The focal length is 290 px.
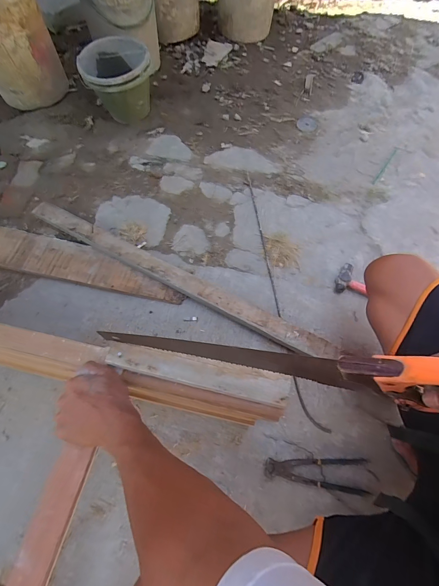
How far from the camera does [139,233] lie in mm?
865

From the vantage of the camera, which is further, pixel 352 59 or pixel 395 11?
pixel 395 11

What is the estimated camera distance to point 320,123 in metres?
1.136

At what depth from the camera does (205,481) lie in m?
0.278

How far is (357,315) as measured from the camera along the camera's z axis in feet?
2.583

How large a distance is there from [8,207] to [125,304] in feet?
1.633

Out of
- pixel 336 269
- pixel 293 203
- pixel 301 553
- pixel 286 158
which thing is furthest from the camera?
pixel 286 158

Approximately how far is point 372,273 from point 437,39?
5.260 ft

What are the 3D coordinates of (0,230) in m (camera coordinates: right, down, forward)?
(-0.638, -0.181, 0.837)

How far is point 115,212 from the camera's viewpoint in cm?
88.0

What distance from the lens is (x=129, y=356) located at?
0.459 metres

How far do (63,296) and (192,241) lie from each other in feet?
1.275

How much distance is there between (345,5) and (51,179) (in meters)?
1.669

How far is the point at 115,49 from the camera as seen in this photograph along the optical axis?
3.208ft

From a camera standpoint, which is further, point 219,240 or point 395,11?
point 395,11

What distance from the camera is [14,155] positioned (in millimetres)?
959

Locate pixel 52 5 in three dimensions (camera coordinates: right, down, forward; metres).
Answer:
(-0.689, -1.183, 1.186)

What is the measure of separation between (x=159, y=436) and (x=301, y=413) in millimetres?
333

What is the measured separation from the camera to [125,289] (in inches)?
30.70

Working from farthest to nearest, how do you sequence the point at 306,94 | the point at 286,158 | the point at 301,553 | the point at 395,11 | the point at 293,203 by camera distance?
the point at 395,11, the point at 306,94, the point at 286,158, the point at 293,203, the point at 301,553

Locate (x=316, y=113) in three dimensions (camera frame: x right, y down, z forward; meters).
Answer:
(0.385, -0.712, 1.140)

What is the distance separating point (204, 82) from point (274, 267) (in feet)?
2.909

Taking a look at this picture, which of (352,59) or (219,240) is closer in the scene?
(219,240)
